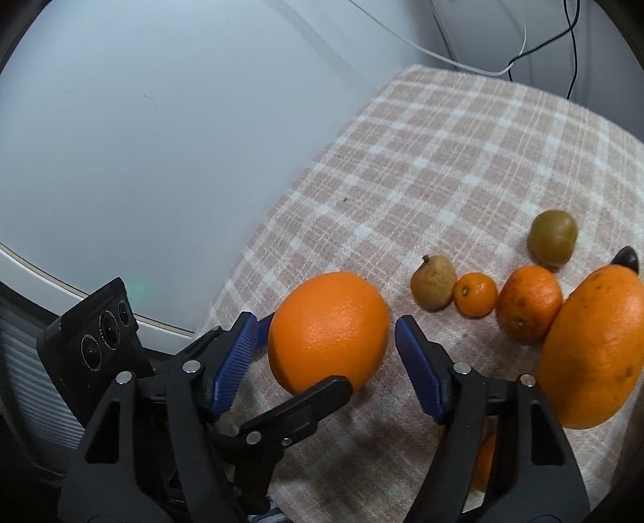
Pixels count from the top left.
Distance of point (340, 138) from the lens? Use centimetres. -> 25.7 cm
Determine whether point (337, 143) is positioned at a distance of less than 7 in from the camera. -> No
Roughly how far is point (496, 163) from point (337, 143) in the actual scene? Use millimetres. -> 168 mm
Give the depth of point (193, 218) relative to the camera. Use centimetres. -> 22.3 cm
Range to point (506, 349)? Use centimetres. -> 10.1 cm
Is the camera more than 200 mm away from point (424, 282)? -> No
